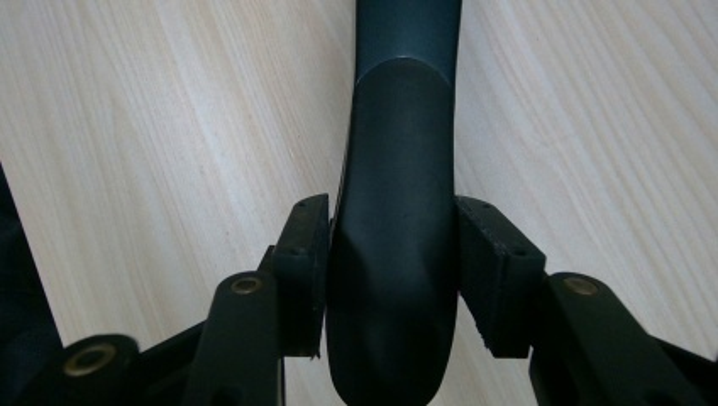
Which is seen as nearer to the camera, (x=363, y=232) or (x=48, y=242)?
(x=363, y=232)

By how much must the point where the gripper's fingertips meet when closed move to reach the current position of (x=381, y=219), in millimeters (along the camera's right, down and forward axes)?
(-3, -3, -27)

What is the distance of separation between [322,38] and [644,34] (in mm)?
173

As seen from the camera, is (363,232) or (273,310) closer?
(273,310)

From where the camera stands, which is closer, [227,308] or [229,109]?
[227,308]

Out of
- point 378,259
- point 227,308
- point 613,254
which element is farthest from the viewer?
point 613,254

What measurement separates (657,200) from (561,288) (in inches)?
6.59

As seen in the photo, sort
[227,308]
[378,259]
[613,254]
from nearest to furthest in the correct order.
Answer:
1. [227,308]
2. [378,259]
3. [613,254]

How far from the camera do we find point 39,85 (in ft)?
0.655

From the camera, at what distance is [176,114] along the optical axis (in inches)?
7.74

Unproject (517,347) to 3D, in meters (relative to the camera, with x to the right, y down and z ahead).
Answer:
(0.033, 0.031, 0.077)

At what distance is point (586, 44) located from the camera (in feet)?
0.642

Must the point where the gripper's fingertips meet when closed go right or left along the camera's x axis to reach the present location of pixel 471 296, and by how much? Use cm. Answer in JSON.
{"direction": "right", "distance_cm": 1.8}

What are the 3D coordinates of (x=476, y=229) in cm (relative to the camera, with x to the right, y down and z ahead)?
(2.7, 0.6, 8.4)

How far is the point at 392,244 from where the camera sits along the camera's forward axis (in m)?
0.084

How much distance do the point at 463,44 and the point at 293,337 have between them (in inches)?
7.07

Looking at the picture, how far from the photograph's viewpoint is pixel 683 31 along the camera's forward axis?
0.195 meters

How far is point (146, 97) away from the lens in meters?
0.198

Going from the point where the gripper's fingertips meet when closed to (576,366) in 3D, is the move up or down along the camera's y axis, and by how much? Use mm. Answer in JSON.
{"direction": "down", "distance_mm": 18}

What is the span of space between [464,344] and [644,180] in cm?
12.6

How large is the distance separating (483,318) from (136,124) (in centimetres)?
19.9

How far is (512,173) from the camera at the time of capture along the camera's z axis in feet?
0.624

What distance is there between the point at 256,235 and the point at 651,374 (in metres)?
0.168

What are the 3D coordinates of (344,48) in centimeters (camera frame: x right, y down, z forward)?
(-0.7, -8.3, 19.8)

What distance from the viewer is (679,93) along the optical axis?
7.58 inches

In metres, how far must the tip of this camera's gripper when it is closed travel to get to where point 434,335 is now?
0.038

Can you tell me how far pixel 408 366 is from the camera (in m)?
0.082
